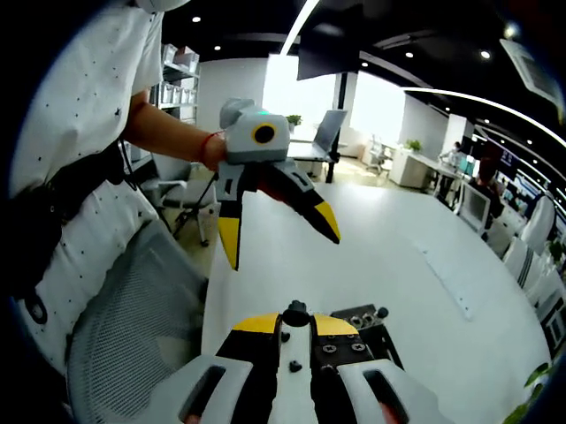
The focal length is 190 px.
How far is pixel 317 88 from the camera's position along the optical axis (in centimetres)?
334.3

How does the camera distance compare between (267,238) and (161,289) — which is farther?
(267,238)

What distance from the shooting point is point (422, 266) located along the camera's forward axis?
0.433 metres

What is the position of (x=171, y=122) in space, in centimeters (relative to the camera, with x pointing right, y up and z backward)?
(-22.5, 19.5, -25.7)

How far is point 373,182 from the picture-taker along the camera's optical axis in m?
3.432

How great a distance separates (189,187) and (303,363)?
1.591 m

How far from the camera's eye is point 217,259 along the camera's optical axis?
392 mm

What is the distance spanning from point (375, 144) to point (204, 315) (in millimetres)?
4677

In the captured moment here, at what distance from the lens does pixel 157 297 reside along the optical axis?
8.80 inches

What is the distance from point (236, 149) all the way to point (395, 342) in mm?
397

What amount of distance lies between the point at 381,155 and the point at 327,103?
5.697ft

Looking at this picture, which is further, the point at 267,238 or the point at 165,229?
the point at 267,238

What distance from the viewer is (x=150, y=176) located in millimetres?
1660

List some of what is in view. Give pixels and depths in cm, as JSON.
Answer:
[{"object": "rubber stopper", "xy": [294, 311], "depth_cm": 11.5}]

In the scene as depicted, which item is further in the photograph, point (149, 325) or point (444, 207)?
point (444, 207)

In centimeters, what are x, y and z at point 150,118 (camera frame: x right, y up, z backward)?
(-26.2, 20.0, -23.1)

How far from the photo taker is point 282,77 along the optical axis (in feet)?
10.160

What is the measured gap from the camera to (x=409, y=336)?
263 millimetres
